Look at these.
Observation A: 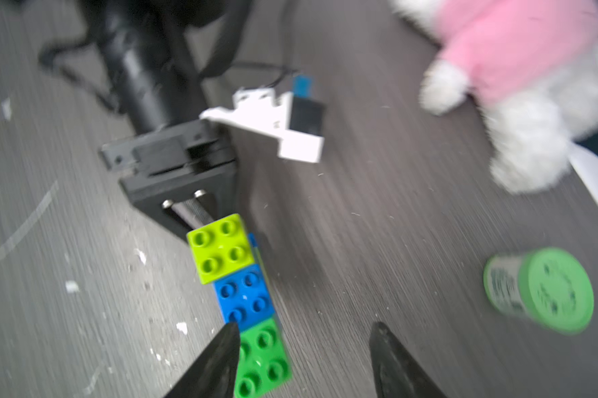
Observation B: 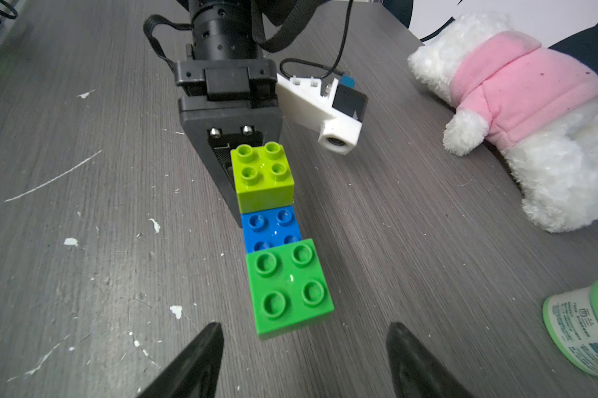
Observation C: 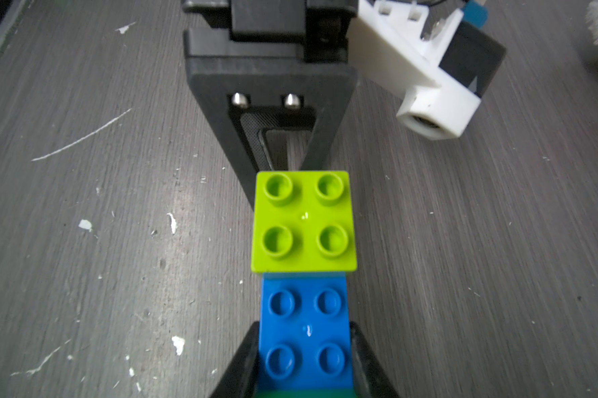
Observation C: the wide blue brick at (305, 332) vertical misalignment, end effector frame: 1.8 cm up.
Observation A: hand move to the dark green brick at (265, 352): 2.6 cm left, then 3.8 cm down, then 1.6 cm forward.
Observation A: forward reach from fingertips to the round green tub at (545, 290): 9.2 cm.
